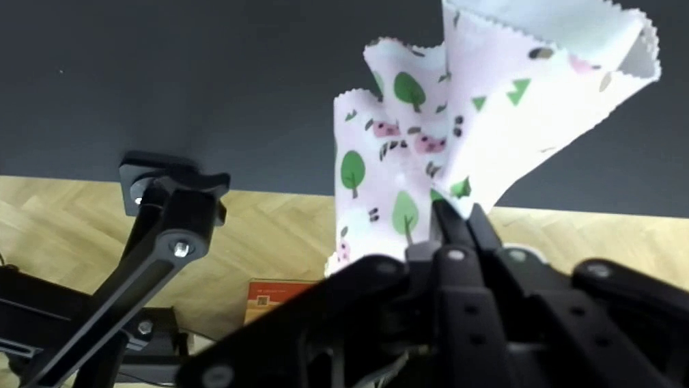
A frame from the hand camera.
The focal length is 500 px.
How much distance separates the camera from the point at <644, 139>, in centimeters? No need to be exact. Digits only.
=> 50
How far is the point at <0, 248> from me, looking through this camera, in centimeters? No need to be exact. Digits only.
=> 177
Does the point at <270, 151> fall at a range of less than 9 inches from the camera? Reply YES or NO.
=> NO
